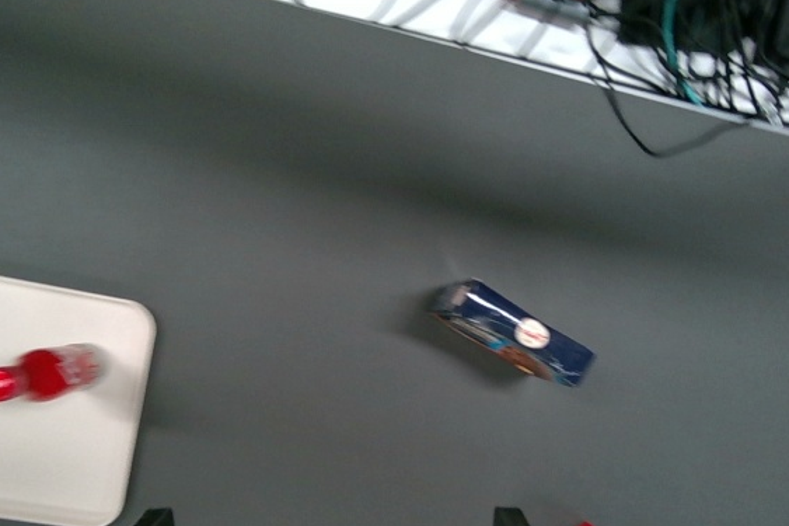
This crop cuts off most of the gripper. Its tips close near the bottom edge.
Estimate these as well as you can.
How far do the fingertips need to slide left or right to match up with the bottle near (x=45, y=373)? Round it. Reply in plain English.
To be in line with the bottle near (x=45, y=373), the fingertips should slide 11 in left.

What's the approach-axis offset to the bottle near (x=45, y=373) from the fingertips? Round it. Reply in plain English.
The gripper's remaining advance to be level with the bottle near (x=45, y=373) is 13 in.

